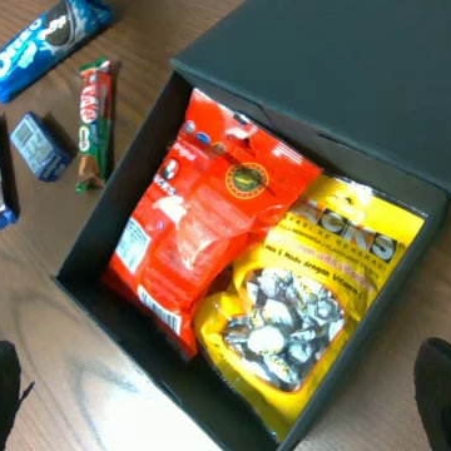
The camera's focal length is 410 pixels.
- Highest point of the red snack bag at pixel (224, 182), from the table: 0.061 meters
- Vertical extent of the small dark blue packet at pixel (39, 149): 0.024 meters
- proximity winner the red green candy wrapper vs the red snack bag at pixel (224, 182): The red snack bag
